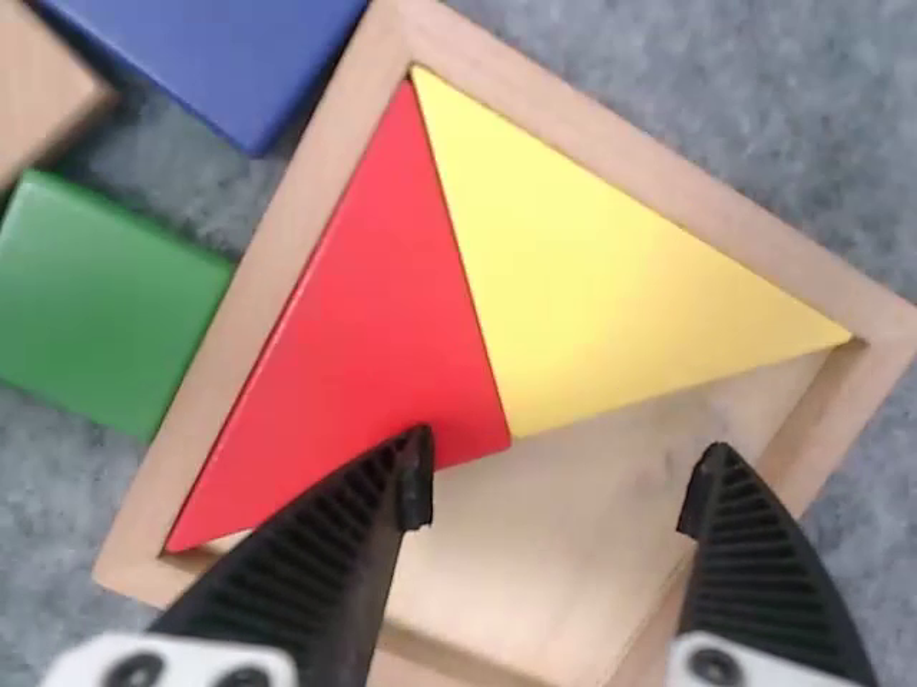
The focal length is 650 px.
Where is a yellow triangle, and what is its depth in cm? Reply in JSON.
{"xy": [602, 301], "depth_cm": 12.8}
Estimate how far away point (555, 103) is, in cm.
11.7
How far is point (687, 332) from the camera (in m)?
0.131
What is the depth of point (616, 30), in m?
0.124
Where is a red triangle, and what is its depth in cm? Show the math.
Position in the image: (360, 388)
Opposite edges: (284, 314), (506, 428)
Apparent span = √((506 - 284)² + (428 - 314)²) = 250 px
Physical span ≈ 5.0 cm
Depth = focal length · physical span / apparent span = 650 · 5.0 / 250 = 13.0 cm
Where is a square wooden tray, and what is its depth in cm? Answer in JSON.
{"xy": [290, 244], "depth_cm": 12.1}
